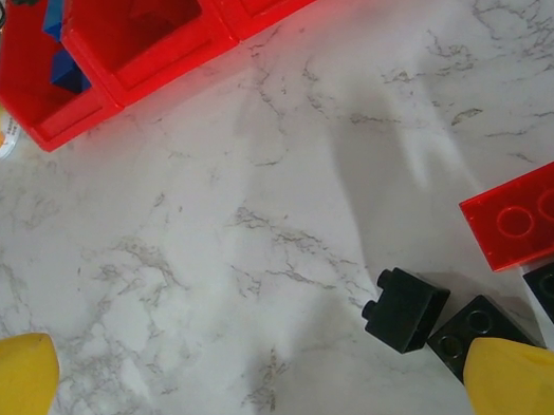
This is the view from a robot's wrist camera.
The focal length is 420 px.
- In a horizontally flipped, selfie-style version of this photo, is the red brick seen at [534, 224] on the right or left?
= left
- If the red brick seen at [534, 224] were shoved sideways into the black brick seen at [406, 308], which side of the red brick seen at [534, 224] would take the hit, left or right, as the camera sees it?
= left
